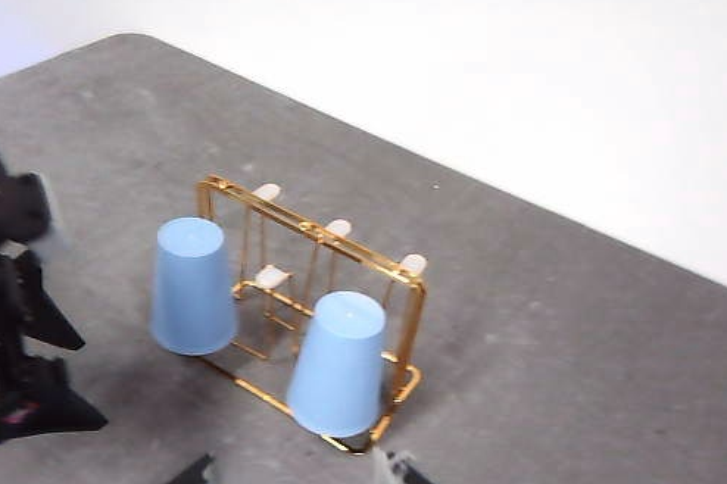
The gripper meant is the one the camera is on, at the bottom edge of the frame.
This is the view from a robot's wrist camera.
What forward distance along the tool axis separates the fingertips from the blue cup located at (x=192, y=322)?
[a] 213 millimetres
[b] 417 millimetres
b
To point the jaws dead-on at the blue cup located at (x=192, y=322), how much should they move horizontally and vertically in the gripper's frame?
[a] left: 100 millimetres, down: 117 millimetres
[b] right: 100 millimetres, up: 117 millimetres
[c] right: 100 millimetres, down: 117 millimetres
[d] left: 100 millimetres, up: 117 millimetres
a
